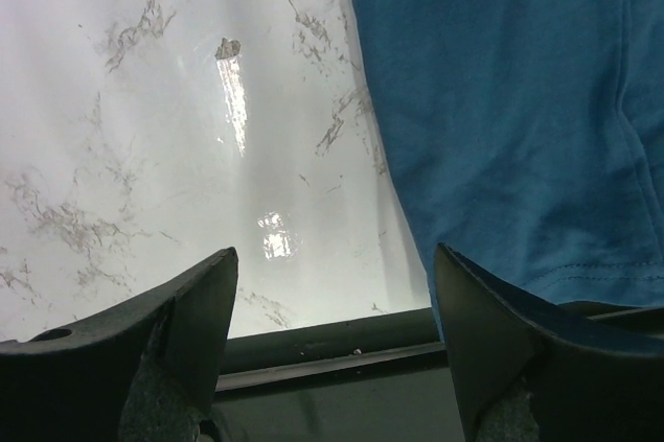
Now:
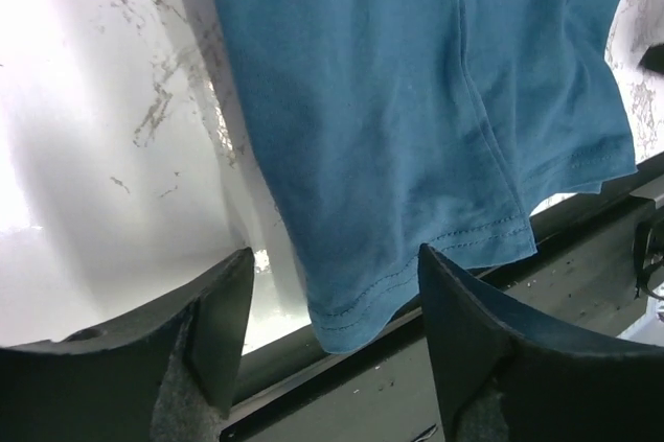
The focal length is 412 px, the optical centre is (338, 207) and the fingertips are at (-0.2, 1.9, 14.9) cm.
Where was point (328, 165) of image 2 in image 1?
[451, 189]
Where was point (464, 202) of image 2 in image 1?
[596, 238]
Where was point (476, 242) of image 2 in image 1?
[605, 279]
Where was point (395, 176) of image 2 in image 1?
[525, 203]
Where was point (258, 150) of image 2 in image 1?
[392, 170]
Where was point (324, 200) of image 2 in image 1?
[443, 217]
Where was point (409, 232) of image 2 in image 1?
[533, 255]
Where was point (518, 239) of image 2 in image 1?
[653, 286]
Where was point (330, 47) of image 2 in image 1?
[466, 93]
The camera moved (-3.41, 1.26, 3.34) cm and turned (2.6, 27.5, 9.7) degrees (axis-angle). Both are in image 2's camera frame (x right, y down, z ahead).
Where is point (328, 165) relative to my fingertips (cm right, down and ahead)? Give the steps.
Same point in image 1: (451, 189)
Lens distortion: small
Without the rotation = (451, 189) rotated by (-2.6, -27.5, -9.7) degrees = (247, 206)
Disparity in x = 247 − 328 = -81 px
Pixels from centre = 247 − 338 = -91 px
Depth = (focal length × move right − pixels from centre × move ahead) ÷ disparity = (412 × (-3.41) − (-91) × 3.34) ÷ (-81) = (-1404.92 − (-303.94)) ÷ (-81) = -1100.98 ÷ (-81) = 13.6 cm
Right of the camera = (x − centre x) × depth ÷ focal length = (328 − 338) × 13.6 ÷ 412 = -0.3 cm
Down from the camera = (y − centre y) × depth ÷ focal length = (165 − 207) × 13.6 ÷ 412 = -1.4 cm
Offset = (right, down, depth) − fingertips = (-0.3, -1.4, 13.6) − (-0.2, 1.9, 14.9) = (-0.1, -3.3, -1.3) cm
Between the fingers? no
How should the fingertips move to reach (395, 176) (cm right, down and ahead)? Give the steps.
Same point in image 1: (525, 203)
Lens distortion: small
Without the rotation = (525, 203) rotated by (-2.6, -27.5, -9.7) degrees = (315, 209)
Disparity in x = 315 − 395 = -80 px
Pixels from centre = 315 − 338 = -23 px
Depth = (focal length × move right − pixels from centre × move ahead) ÷ disparity = (412 × (-3.41) − (-23) × 3.34) ÷ (-80) = (-1404.92 − (-76.82)) ÷ (-80) = -1328.1 ÷ (-80) = 16.6 cm
Right of the camera = (x − centre x) × depth ÷ focal length = (395 − 338) × 16.6 ÷ 412 = 2.3 cm
Down from the camera = (y − centre y) × depth ÷ focal length = (176 − 207) × 16.6 ÷ 412 = -1.2 cm
Offset = (right, down, depth) − fingertips = (2.3, -1.2, 16.6) − (-0.2, 1.9, 14.9) = (2.5, -3.1, 1.7) cm
Between the fingers? no
